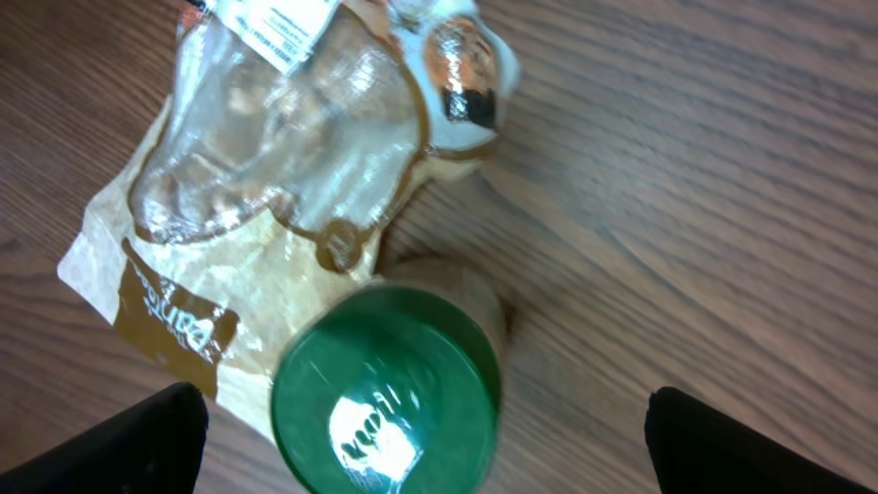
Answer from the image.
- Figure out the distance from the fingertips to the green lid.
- 2.8 cm
